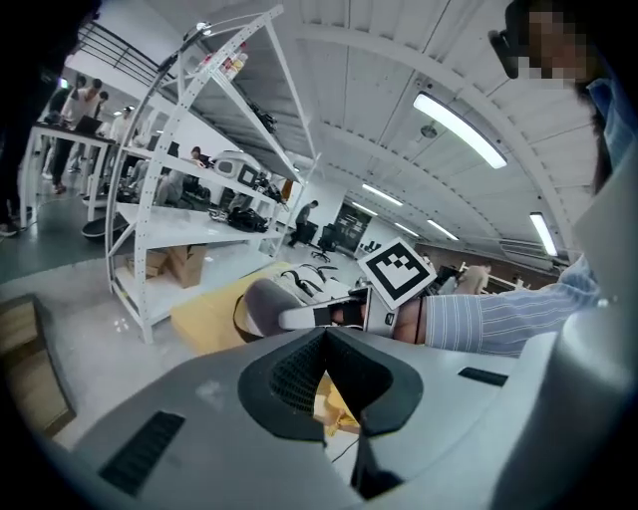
the cloth located at (264,302) depth from viewpoint - 208 millimeters.
measured depth of the surface at (245,214) - 1468 millimeters.
estimated depth of the surface at (234,226) - 1330 millimeters.
